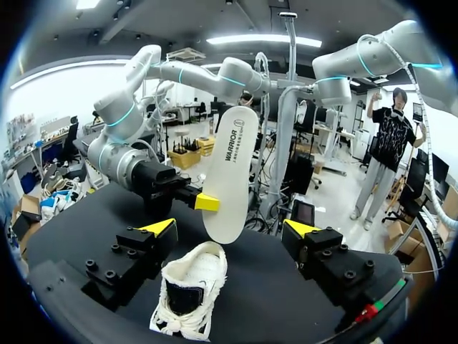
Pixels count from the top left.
**Determine whether the insole located at (229, 173) is wider than 1 inch.**
yes

**From the camera, how far is the insole located at (229, 173)? Use inches. Roughly is fine. Tell me briefly.**
Close to 10 inches.

